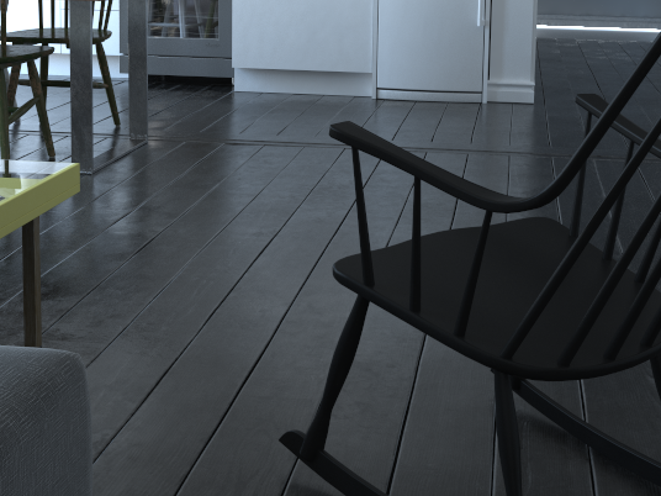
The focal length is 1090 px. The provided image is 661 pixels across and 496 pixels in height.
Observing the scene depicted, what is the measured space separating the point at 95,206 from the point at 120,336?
3.86 ft

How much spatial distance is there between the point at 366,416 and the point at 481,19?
12.5 feet

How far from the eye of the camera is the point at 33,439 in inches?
44.0

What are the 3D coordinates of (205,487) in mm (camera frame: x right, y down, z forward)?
(-206, 393, 1942)

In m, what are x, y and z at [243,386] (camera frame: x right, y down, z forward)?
(-0.17, 0.28, 2.33)

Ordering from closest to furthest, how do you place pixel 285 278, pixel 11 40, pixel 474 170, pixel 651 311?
pixel 651 311 → pixel 285 278 → pixel 474 170 → pixel 11 40

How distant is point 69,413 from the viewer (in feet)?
3.93

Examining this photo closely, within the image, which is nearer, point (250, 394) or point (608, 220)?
point (250, 394)

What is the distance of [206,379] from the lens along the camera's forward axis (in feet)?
7.75

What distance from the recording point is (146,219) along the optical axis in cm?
354

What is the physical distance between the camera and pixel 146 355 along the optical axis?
2481 millimetres

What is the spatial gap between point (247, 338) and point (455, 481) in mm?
773

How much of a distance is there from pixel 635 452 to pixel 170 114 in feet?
12.5

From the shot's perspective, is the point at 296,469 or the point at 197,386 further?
the point at 197,386

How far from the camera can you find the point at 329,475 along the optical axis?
75.5 inches

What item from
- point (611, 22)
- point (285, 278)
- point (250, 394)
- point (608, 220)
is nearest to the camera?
point (250, 394)

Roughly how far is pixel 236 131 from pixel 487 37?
5.14 feet

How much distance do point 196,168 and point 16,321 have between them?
1639 millimetres

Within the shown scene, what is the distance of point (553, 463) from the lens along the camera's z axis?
201cm

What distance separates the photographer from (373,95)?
19.3 ft

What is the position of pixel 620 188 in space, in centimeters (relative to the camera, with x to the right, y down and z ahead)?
(38, -8, 139)

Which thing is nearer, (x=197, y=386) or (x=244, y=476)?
(x=244, y=476)

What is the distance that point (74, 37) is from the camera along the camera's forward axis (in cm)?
399
